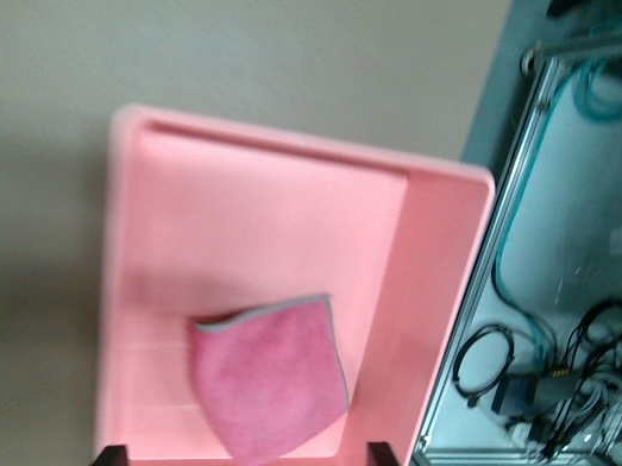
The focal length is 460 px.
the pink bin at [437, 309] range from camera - 356mm
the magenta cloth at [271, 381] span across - 133mm
